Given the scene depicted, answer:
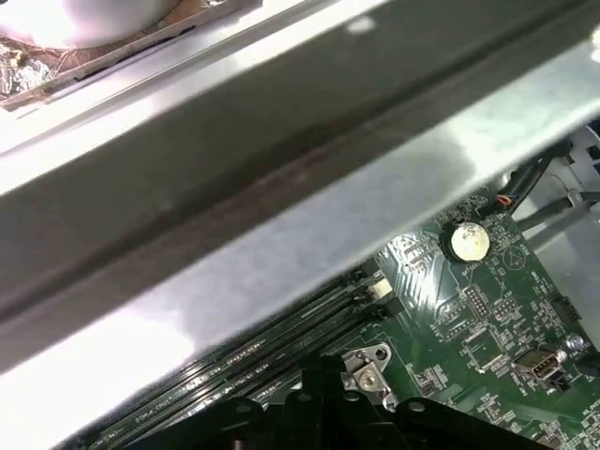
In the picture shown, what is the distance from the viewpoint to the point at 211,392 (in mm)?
169

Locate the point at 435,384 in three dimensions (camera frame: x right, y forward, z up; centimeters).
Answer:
(6.6, 17.9, -7.5)

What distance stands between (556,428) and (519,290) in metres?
0.069

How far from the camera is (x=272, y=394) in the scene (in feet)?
0.562

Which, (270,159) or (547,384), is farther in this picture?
(547,384)

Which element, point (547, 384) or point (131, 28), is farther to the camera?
point (131, 28)

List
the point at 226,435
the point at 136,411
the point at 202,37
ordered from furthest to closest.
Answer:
the point at 202,37, the point at 136,411, the point at 226,435

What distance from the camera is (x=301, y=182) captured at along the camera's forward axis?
0.032 metres

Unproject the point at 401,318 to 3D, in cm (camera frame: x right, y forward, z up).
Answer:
(5.0, 18.2, -4.4)

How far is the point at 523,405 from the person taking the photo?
0.181 m

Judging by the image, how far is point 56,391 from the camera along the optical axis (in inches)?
1.07

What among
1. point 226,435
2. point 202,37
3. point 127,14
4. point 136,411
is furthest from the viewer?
point 202,37

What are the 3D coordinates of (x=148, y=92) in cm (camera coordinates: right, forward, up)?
(-8.8, 21.4, 8.0)

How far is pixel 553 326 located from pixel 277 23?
9.05 inches

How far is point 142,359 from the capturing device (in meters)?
0.028

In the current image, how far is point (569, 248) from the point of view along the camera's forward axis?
0.209 metres

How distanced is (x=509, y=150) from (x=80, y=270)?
38 millimetres

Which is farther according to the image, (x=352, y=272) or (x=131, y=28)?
(x=131, y=28)

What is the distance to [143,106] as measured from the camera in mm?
213

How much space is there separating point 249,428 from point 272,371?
0.084 metres

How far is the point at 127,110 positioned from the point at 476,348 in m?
0.229

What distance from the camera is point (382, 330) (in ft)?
0.592
